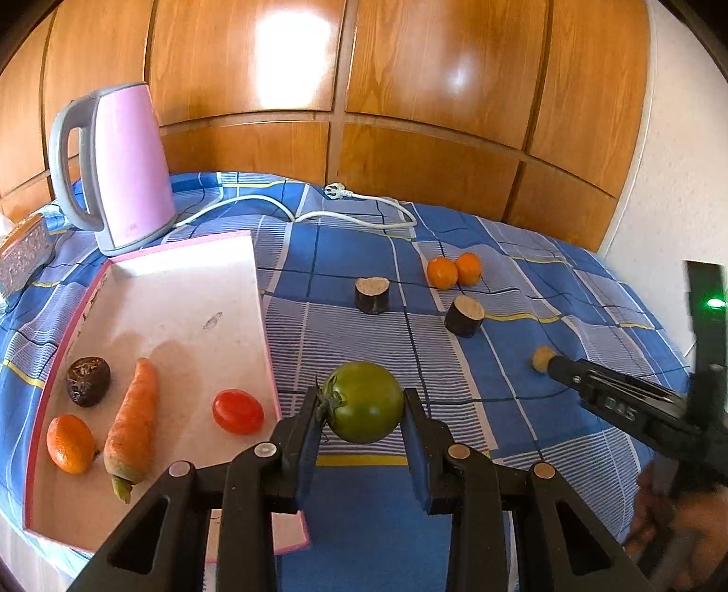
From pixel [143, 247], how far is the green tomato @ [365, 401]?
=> 38.2 cm
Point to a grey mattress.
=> This photo doesn't show any grey mattress.
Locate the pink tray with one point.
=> [175, 293]
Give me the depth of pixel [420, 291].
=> 31.2 cm
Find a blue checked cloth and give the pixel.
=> [363, 255]
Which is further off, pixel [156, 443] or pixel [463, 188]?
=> pixel [463, 188]
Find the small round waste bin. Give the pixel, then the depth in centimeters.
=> I can't tell, because I don't see any small round waste bin.
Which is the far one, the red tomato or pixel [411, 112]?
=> pixel [411, 112]
